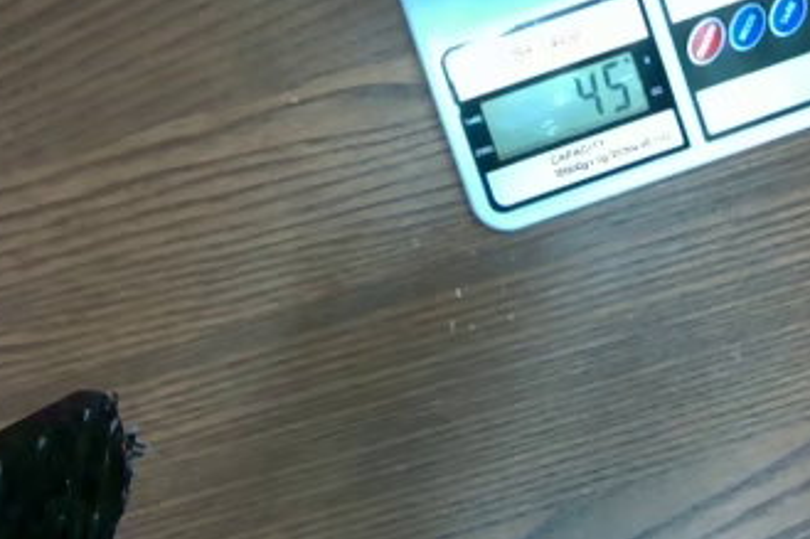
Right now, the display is 7 inches from the gripper tips.
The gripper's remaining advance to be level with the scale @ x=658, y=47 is 7 inches.
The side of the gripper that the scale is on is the right.
